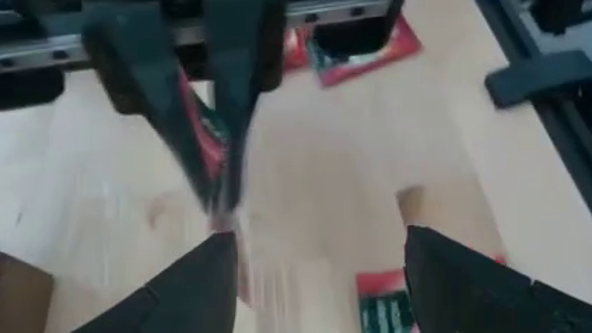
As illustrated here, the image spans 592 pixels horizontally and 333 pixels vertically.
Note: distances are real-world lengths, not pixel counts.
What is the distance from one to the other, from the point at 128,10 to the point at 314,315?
0.594 ft

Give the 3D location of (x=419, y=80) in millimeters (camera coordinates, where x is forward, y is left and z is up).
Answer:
(310, -83, 58)

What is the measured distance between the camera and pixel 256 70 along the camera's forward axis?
6.34 inches

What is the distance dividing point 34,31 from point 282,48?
0.314 feet

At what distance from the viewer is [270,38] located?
6.80 inches

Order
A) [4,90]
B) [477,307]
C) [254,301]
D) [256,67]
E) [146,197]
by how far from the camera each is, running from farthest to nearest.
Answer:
[146,197]
[254,301]
[4,90]
[256,67]
[477,307]

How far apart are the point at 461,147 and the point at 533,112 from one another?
0.05 meters

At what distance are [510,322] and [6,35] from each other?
0.19m

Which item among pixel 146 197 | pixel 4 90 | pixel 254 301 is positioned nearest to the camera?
pixel 4 90

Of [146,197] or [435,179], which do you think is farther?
[146,197]

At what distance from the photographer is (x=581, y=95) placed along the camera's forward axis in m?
0.27

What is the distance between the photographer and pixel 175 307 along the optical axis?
67mm

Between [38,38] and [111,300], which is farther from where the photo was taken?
[111,300]

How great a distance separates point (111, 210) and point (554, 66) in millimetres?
314

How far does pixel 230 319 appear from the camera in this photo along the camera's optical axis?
0.312 feet

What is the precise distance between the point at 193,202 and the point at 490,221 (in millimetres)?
189

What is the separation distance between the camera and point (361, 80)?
0.33 m

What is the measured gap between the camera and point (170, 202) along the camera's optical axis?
32.2 centimetres

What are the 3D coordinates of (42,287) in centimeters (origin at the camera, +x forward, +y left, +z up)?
(30.3, 17.5, -8.3)

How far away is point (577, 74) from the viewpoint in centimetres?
26.9

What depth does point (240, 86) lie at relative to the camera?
15.4cm

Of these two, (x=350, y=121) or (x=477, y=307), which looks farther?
(x=350, y=121)

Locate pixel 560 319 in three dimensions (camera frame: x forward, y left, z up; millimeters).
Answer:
(63, -36, -21)
